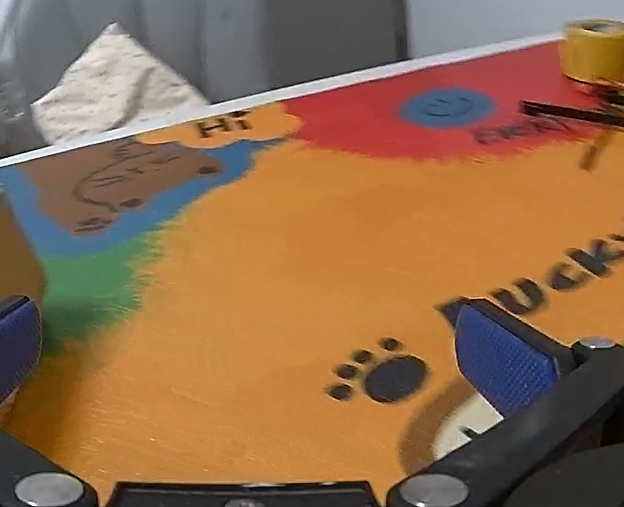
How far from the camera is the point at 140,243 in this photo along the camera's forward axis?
48.2 centimetres

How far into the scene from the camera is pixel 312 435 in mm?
322

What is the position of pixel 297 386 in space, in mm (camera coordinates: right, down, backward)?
(-7, 72, -352)

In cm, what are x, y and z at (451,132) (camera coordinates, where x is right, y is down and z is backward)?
(12.6, -10.5, -57.1)

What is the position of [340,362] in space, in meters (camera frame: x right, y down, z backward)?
(0.016, 0.061, -0.363)

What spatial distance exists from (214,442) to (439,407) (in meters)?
0.114

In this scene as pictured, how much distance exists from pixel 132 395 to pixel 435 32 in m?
1.860

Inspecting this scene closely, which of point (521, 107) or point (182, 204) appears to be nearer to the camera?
point (182, 204)

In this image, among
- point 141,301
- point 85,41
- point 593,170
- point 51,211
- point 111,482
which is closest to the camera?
point 111,482

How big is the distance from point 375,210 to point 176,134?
0.820 ft

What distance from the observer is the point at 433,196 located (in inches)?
19.34

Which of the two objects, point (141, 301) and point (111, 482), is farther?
point (141, 301)

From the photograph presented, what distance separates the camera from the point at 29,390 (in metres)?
0.360

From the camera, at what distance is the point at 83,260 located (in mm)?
470

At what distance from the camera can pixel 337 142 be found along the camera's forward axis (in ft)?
1.900

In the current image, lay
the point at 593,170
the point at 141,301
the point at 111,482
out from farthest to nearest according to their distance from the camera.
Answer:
the point at 593,170 > the point at 141,301 > the point at 111,482

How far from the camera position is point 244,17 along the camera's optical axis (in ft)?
3.521

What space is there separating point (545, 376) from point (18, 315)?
9.5 cm

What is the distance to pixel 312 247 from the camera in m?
0.454

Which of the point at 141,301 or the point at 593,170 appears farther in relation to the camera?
the point at 593,170

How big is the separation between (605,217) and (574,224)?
2.5cm

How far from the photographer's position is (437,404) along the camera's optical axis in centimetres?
32.9

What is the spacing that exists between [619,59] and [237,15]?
69.6cm
